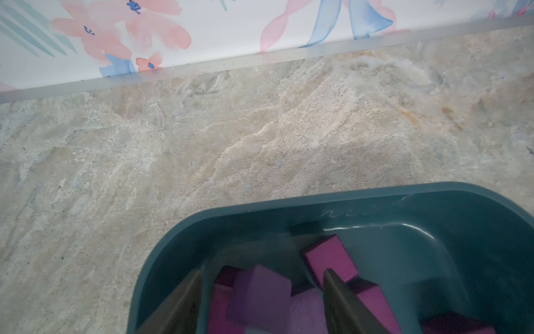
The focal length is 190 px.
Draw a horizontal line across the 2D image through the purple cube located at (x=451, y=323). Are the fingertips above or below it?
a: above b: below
a
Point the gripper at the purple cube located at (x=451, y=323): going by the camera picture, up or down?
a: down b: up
a
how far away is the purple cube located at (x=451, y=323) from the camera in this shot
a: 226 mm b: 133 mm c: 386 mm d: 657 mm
b
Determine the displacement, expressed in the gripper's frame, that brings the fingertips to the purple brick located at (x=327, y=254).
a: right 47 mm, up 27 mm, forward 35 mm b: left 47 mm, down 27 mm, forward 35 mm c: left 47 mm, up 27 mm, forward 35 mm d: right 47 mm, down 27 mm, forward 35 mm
d
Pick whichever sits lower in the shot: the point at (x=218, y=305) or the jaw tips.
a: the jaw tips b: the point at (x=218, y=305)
b
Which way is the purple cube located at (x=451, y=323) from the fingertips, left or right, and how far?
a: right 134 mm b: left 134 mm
a
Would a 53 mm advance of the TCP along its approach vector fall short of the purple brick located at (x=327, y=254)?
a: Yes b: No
b
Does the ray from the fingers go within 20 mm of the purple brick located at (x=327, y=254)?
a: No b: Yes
a
